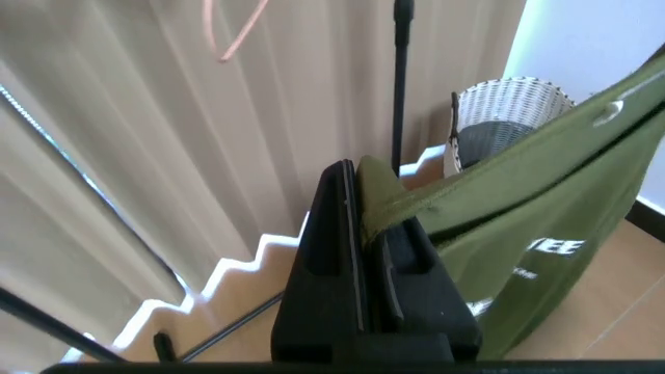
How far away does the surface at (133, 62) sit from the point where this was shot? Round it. approximately 60 cm
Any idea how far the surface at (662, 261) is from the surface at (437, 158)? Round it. approximately 76 cm
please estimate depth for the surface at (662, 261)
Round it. approximately 102 cm
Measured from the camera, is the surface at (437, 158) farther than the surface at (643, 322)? yes
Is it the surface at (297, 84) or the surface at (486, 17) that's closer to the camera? the surface at (297, 84)
